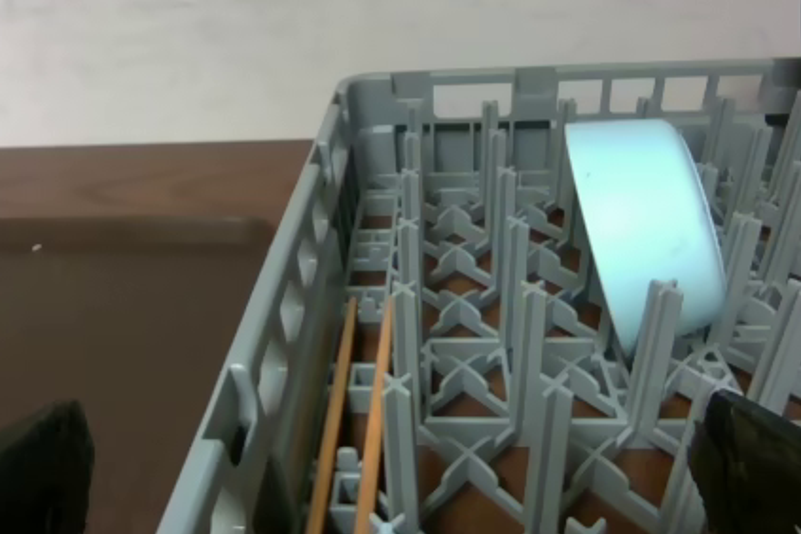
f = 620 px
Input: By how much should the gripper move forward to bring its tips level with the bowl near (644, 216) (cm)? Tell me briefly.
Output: 17.2 centimeters.
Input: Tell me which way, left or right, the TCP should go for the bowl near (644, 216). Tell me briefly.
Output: Confirmed: right.
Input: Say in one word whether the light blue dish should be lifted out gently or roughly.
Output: Gently
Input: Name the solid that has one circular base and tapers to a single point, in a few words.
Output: A cone
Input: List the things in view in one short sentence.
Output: A grey plastic dish rack holds a light blue bowl and two thin wooden sticks on a brown surface.
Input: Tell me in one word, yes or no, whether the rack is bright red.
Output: No
